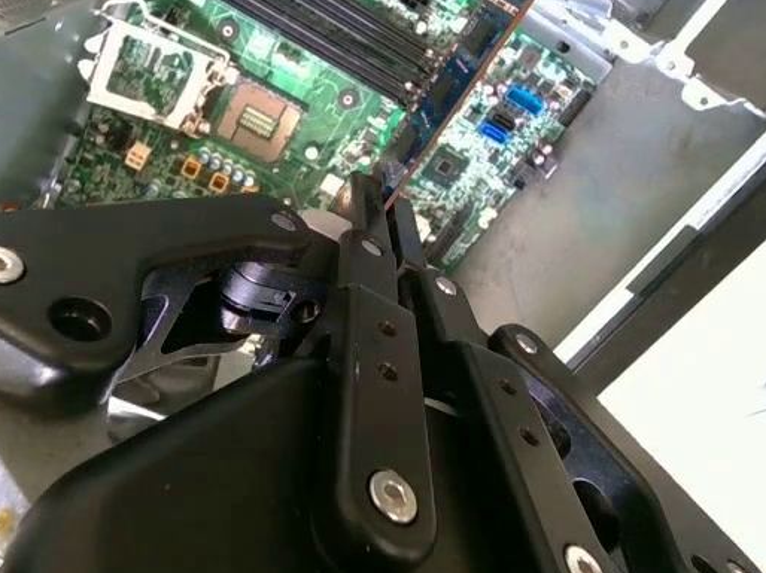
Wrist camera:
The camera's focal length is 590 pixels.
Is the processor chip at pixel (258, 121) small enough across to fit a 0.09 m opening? Yes.
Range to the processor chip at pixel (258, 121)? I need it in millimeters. About 341 mm.
